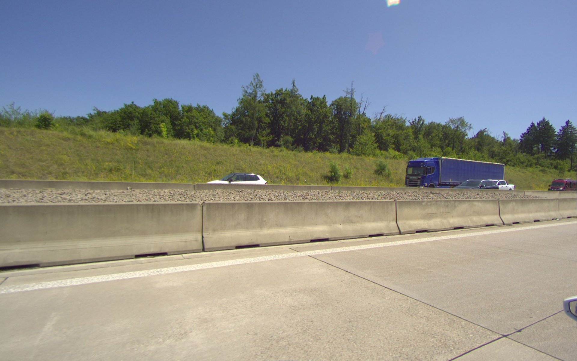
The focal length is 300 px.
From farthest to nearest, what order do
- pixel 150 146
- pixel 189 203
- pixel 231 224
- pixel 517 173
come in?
pixel 517 173 → pixel 150 146 → pixel 231 224 → pixel 189 203

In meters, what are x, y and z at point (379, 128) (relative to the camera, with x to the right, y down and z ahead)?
(23.78, -13.78, 79.06)

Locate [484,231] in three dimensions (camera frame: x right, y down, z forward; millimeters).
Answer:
(6164, 1479, 9388)

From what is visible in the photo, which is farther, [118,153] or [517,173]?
[517,173]

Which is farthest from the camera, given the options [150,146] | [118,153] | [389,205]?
[150,146]

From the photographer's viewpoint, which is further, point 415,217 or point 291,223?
point 415,217

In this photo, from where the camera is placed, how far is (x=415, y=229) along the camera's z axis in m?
9.68

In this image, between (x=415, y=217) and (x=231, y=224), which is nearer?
(x=231, y=224)

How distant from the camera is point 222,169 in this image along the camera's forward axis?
32635 mm

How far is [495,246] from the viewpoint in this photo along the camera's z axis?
7.18 meters

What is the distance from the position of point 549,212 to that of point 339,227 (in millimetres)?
13278

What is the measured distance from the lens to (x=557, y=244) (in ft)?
24.8

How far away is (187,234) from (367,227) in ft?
16.5

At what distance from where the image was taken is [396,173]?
4803cm

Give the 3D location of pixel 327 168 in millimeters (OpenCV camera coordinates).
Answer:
(4821, -1865, 39326)

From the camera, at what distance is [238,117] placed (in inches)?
2549

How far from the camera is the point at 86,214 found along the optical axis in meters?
5.41

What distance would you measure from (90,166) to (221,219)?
83.7ft

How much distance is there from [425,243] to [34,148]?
105 ft

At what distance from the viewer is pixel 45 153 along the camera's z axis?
25.8m

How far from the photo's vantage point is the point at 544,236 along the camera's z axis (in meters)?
8.81

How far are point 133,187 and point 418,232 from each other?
851 cm

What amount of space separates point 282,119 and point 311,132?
8.22 m
